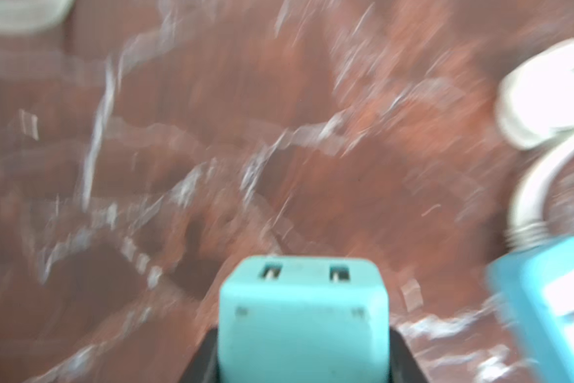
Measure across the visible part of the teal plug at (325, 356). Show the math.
Real size ≈ 4.0 cm
Edges: (218, 356), (389, 356)
Size in pixels = 389 - 218 = 171 px
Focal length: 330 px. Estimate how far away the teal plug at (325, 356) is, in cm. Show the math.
Depth = focal length × real size / size in pixels = 330 × 4.0 / 171 = 7.7 cm
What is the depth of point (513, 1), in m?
0.283
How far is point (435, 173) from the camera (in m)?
0.223
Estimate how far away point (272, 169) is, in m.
0.211
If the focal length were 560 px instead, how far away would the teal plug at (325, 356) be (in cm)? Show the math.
Depth = focal length × real size / size in pixels = 560 × 4.0 / 171 = 13.1 cm
